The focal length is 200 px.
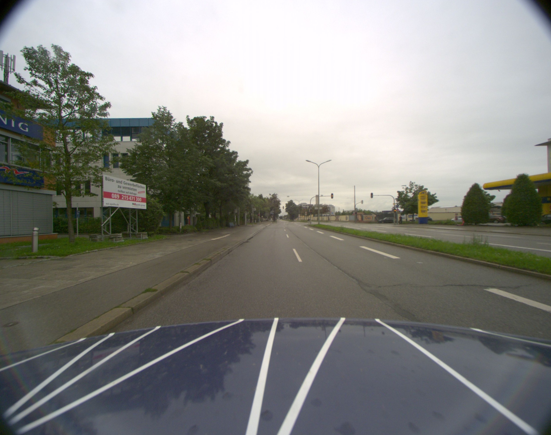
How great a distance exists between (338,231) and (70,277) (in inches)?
709

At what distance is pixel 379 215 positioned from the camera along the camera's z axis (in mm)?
53848

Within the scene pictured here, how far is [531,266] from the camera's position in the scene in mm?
4759

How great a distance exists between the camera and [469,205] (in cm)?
2539

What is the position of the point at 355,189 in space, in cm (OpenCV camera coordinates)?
(2495, -862, 6141)

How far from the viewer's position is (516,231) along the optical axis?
1819cm

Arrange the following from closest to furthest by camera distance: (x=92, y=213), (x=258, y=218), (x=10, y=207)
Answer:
(x=10, y=207) < (x=92, y=213) < (x=258, y=218)

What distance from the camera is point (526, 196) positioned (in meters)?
19.9

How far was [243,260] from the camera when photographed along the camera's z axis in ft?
26.1

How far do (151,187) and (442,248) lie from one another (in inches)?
756

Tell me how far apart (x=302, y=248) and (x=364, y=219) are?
167ft

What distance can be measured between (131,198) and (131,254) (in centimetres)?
425

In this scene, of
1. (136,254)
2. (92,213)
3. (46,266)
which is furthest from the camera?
(92,213)

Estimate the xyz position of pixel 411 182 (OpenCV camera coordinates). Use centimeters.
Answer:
(2712, -695, 3904)

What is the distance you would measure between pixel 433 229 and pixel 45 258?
109 feet

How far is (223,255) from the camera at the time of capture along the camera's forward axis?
888 centimetres

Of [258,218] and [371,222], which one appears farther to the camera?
[258,218]

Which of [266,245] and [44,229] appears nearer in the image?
[266,245]

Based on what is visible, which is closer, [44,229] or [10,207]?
[10,207]

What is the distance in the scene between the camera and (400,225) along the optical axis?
120ft

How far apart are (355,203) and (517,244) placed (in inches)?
2051

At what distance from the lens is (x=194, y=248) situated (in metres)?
10.3

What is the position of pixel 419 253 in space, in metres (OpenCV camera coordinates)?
(5.76, 1.46, 7.82)
